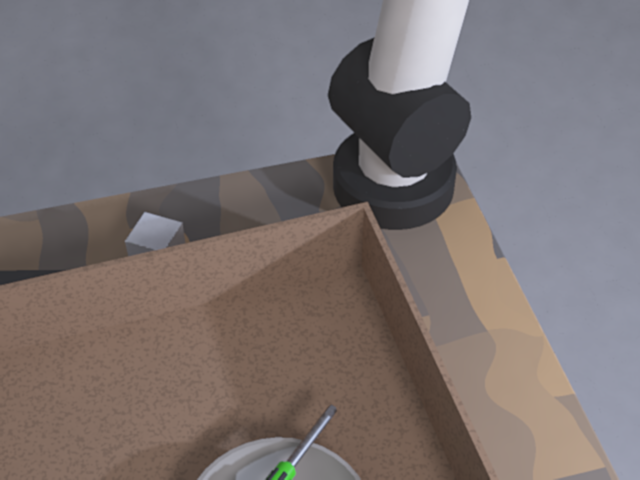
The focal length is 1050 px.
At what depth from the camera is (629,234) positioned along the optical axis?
6.365ft

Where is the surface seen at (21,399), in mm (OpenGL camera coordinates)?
(-230, -123, -808)

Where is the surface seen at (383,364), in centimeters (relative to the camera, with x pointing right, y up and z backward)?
(5.0, -9.8, -82.8)

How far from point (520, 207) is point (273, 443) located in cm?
132.5

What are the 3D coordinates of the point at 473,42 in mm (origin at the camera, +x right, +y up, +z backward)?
(341, 438, -2329)

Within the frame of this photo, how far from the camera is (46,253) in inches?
35.94

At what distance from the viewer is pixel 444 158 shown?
0.896 meters

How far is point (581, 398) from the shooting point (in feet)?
5.577

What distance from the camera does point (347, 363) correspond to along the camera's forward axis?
82.9 cm

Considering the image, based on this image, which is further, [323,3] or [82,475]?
[323,3]

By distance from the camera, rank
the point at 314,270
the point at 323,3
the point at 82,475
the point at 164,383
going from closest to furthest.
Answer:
1. the point at 82,475
2. the point at 164,383
3. the point at 314,270
4. the point at 323,3

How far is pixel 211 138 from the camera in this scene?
2.123 m

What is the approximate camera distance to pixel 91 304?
32.66 inches

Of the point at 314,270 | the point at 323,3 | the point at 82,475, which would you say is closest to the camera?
the point at 82,475

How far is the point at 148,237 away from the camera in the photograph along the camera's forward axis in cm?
87.4

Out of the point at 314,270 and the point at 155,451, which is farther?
the point at 314,270

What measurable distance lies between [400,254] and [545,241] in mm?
1077

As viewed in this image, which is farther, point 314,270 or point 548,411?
point 314,270

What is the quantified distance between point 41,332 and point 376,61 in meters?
0.345

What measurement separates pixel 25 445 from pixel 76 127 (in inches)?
56.97

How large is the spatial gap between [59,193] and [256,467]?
137.4 cm

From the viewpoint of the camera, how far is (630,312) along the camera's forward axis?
1818 millimetres

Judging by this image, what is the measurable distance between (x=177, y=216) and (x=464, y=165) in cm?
120.4
